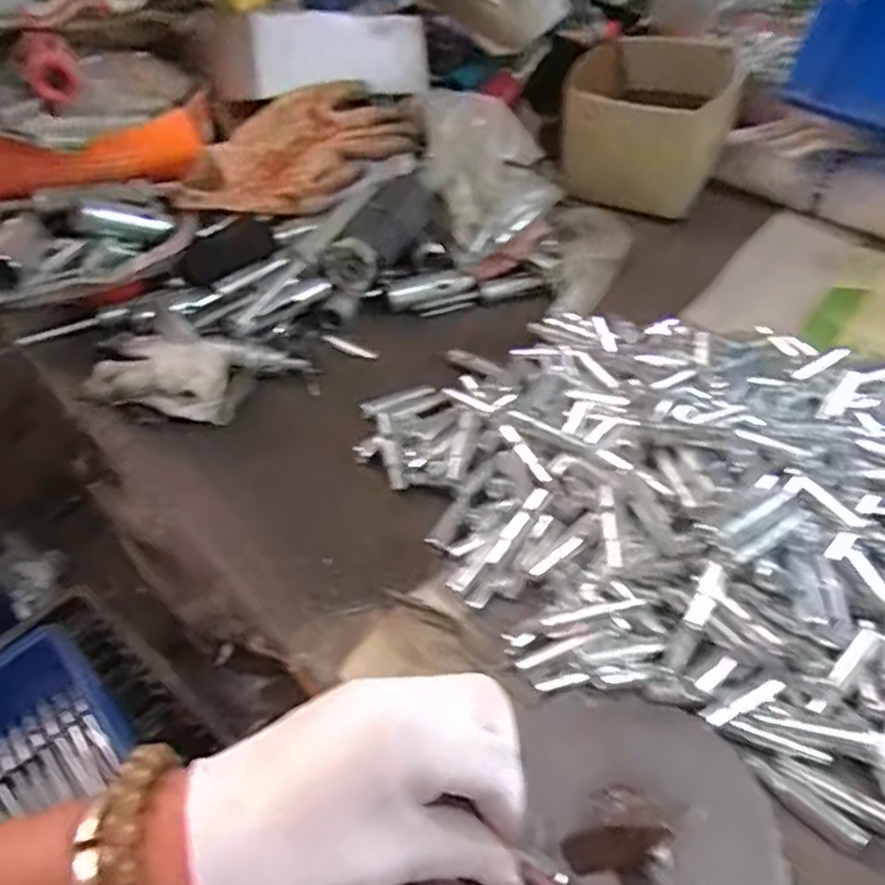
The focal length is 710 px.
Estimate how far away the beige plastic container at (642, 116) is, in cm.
69.7
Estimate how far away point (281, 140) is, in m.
0.551
